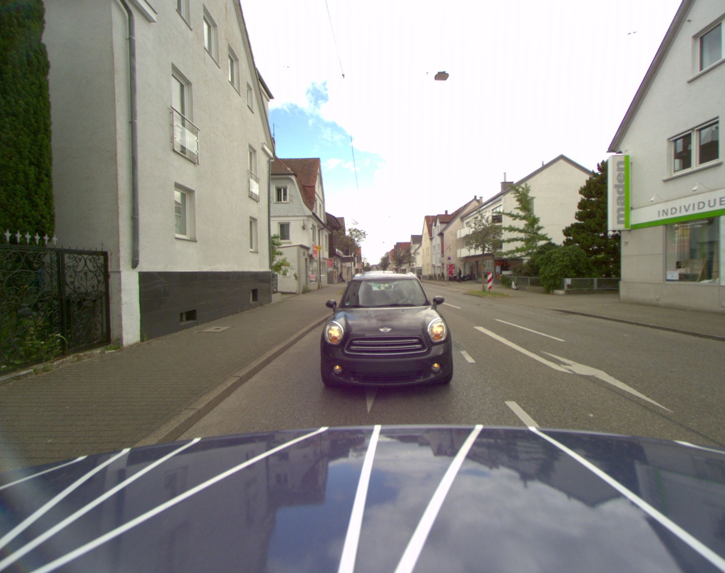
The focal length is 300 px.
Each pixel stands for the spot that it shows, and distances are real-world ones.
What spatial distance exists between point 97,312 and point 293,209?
61.4ft

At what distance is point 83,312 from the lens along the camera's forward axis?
561cm

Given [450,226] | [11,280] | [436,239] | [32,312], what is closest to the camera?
[11,280]

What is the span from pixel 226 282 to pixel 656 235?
51.7ft

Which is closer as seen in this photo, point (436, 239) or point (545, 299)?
point (545, 299)

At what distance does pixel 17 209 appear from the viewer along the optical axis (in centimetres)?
467

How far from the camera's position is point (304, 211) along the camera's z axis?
23.5 m

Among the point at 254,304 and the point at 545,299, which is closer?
the point at 254,304

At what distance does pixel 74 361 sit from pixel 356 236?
1975cm

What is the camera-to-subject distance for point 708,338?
6.66m

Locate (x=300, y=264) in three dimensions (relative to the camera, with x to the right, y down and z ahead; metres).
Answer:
(-4.21, -1.58, 21.24)

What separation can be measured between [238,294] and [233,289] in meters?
0.49

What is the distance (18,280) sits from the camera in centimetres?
481

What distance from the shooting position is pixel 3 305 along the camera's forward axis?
4.68 metres

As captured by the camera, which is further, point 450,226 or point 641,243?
point 450,226

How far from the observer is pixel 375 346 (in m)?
3.46

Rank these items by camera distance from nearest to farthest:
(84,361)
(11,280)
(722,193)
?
(11,280) < (84,361) < (722,193)

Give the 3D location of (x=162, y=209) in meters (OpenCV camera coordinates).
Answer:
(-4.63, -1.80, 7.20)

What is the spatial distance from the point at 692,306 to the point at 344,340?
12.7 meters

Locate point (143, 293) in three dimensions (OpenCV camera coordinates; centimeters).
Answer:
(-461, 14, 666)

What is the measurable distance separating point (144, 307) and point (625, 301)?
55.1 feet

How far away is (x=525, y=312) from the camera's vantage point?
1193 centimetres

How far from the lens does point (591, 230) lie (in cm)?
1723
